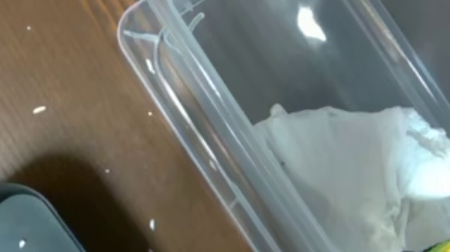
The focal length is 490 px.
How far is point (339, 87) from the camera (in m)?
0.286
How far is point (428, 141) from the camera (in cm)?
25.6
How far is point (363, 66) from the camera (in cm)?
28.9
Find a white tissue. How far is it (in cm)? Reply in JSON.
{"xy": [372, 167], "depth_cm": 25.2}
